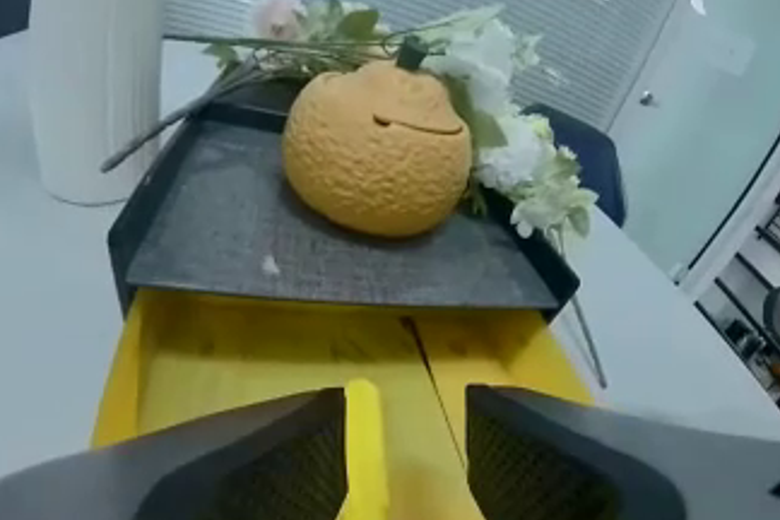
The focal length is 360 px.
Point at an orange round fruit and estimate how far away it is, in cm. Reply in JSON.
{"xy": [376, 148], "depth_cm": 14.4}
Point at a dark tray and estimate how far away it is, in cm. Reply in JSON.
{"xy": [217, 205], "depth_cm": 15.6}
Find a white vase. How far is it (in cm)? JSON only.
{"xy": [95, 32], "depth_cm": 15.3}
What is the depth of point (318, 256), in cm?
15.2
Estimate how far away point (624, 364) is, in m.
0.25
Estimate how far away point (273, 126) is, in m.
0.23
